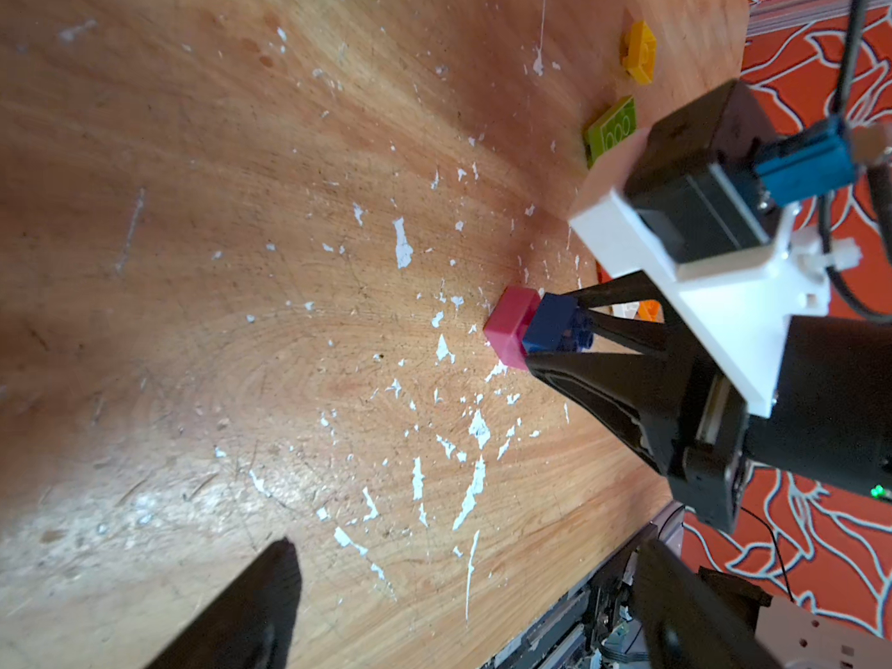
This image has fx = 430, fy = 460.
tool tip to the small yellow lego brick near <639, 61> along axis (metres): 0.306
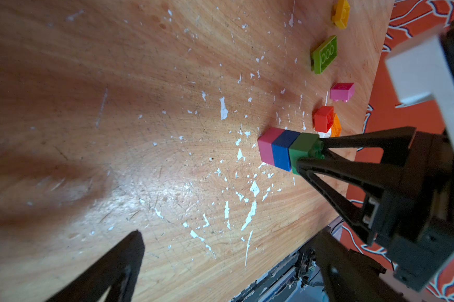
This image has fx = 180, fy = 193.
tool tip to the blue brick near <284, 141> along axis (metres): 0.109
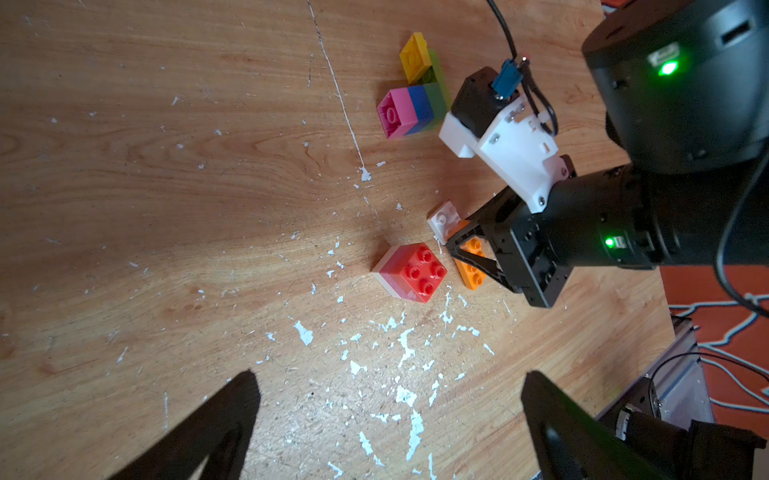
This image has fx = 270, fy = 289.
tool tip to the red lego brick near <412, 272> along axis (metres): 0.102
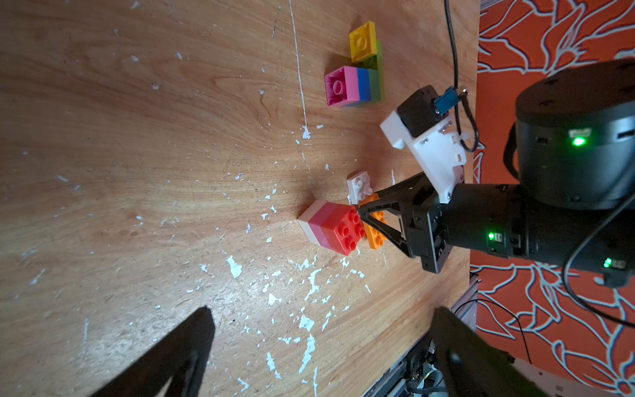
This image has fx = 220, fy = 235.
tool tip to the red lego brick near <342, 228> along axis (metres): 0.096
